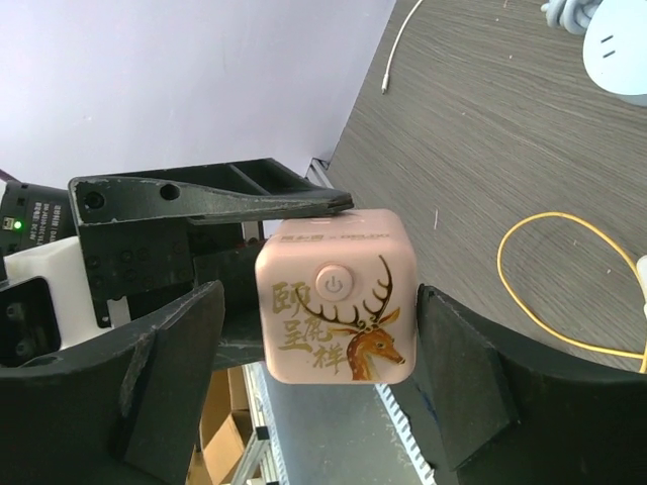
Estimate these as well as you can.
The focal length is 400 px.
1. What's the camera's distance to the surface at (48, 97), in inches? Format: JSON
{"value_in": 24}
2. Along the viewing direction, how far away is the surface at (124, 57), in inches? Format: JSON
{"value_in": 24}
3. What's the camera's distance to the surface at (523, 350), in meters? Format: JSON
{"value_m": 0.08}
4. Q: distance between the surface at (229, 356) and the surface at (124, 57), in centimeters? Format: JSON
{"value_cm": 60}
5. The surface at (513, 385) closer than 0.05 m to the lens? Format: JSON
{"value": false}
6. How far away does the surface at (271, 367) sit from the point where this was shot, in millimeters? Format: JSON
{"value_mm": 151}
